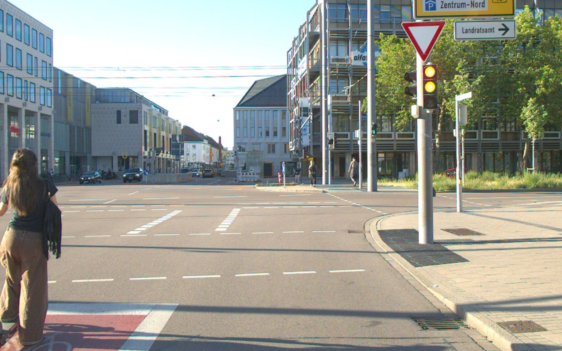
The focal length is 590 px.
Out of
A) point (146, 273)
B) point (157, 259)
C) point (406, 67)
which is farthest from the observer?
point (406, 67)

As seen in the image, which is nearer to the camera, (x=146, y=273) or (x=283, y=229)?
(x=146, y=273)

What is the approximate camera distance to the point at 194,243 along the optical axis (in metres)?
11.2

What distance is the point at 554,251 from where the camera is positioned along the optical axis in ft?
30.9

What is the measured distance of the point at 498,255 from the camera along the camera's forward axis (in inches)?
369

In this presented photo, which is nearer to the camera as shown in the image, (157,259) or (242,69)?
(157,259)

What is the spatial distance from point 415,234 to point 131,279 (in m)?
6.86

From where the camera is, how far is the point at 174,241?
11557 millimetres

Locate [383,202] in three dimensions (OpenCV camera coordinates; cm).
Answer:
(400, 100, 2285)

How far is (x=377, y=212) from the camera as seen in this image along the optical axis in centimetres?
1819

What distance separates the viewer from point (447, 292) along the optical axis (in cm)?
710

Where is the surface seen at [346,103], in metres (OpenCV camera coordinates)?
(7.36, -7.82, 66.51)

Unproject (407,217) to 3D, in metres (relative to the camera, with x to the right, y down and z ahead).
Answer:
(3.54, 1.12, 16.44)

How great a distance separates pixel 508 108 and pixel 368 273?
54.7 m

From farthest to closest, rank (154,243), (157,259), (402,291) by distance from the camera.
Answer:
(154,243) → (157,259) → (402,291)

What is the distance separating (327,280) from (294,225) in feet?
22.0

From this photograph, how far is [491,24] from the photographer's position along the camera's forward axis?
1088cm

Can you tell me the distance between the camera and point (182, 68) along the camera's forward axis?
110 feet

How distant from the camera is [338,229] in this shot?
13.7m

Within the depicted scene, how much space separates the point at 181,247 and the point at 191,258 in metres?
1.42

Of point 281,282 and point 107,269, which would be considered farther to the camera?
point 107,269

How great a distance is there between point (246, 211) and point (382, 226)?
5954mm

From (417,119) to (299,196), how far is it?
43.3 metres
